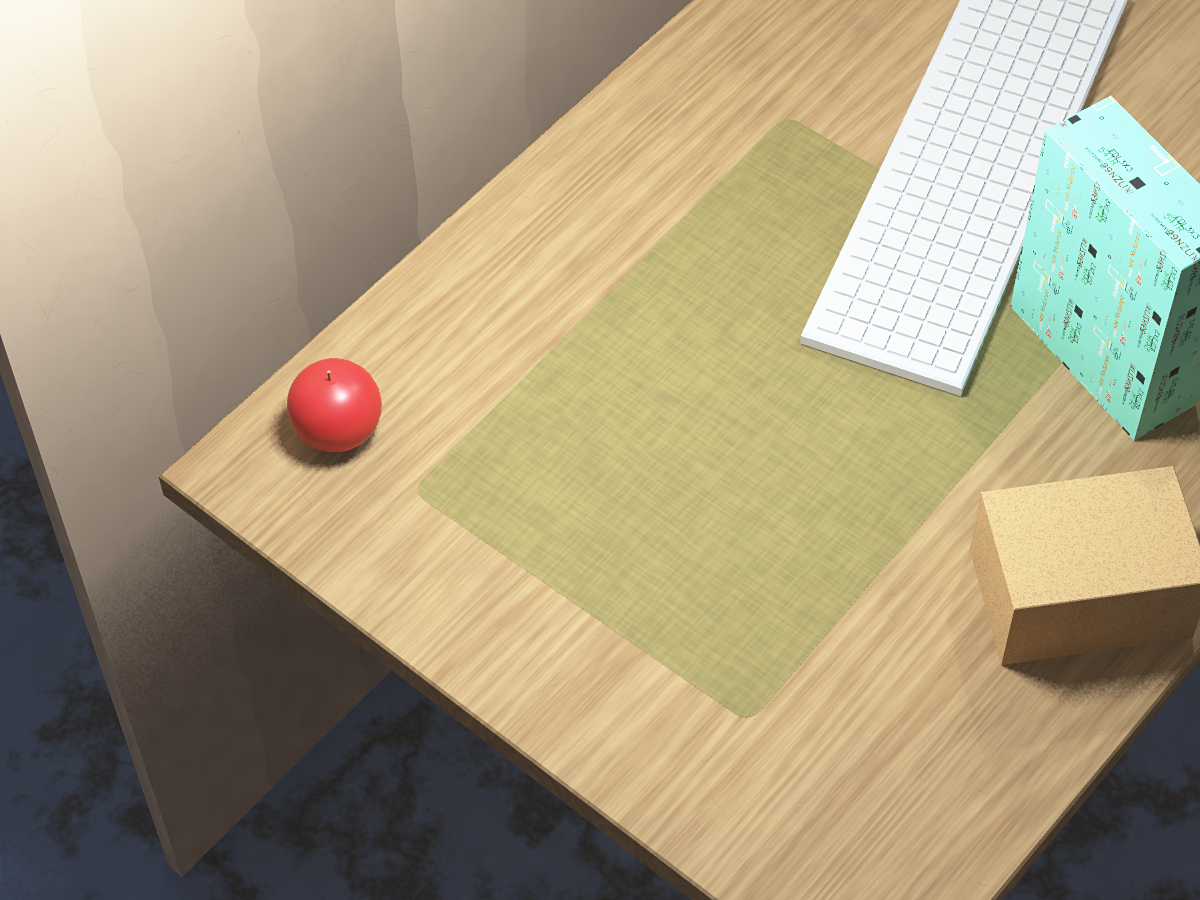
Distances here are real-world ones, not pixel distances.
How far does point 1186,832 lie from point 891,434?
977mm

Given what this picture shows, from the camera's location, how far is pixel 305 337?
234.2 cm

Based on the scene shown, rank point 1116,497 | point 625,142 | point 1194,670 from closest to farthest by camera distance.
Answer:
point 1116,497, point 625,142, point 1194,670

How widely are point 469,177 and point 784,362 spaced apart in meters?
0.50

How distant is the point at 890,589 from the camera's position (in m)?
1.91

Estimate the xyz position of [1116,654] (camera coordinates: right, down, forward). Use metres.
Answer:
(0.368, 0.146, 1.881)

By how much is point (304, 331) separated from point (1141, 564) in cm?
83.2

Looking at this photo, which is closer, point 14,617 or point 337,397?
point 337,397

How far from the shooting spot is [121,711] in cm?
247.7

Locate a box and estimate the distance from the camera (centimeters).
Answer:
(1087, 565), 183.1 centimeters

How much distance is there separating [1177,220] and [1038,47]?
0.40 m

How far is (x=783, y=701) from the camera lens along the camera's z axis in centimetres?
186.3

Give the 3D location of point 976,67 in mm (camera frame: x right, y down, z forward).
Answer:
(310, -314, 2172)

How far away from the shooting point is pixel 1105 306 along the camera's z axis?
6.314 ft

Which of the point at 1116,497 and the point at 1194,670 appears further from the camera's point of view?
the point at 1194,670

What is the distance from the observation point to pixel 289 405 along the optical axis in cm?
195.5

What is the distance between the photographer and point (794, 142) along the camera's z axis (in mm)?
2151

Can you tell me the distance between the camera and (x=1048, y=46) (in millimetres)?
2188
